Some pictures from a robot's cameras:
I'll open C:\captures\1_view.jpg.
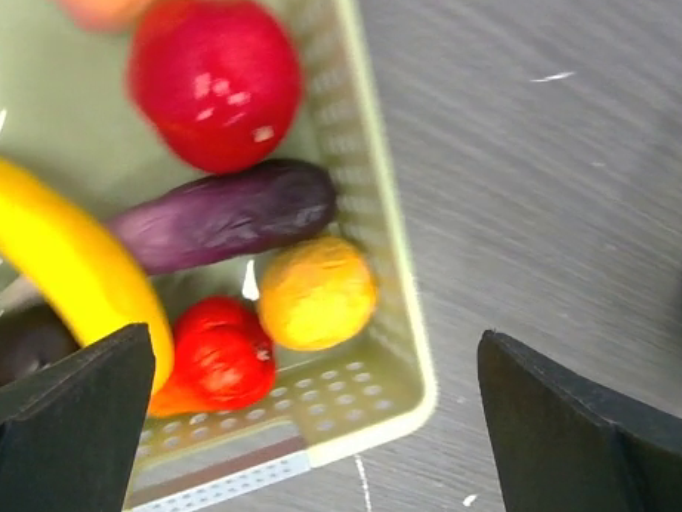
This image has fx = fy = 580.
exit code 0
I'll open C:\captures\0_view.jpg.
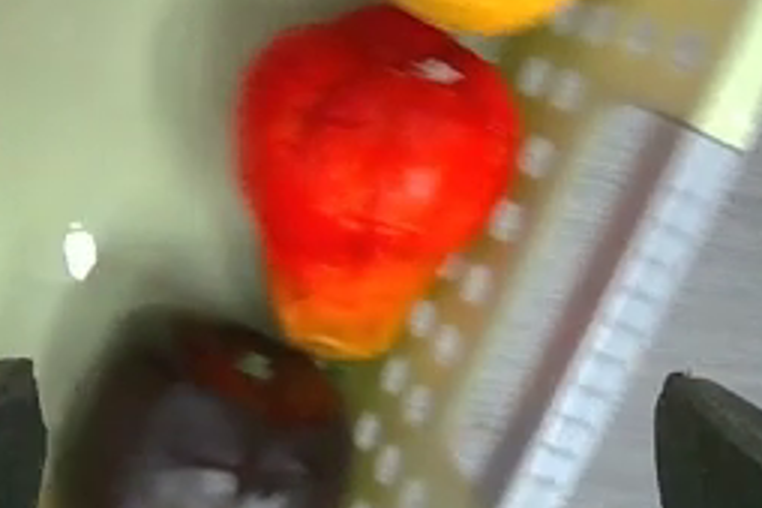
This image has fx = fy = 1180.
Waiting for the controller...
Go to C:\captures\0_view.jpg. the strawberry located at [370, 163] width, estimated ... 2.1 inches
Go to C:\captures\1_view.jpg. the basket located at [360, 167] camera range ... 10.2 inches
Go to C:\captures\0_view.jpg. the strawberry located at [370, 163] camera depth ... 8.5 inches
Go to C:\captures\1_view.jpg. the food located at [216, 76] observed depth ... 8.9 inches
